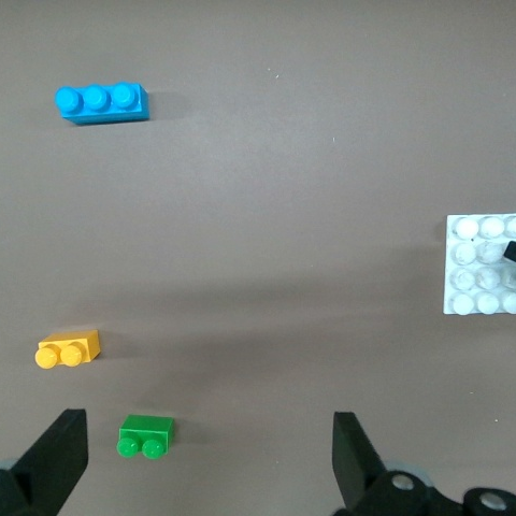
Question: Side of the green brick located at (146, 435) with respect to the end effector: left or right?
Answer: left

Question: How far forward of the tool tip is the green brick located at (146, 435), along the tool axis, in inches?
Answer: 13.6 in

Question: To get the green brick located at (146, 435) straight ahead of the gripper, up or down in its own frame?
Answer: down

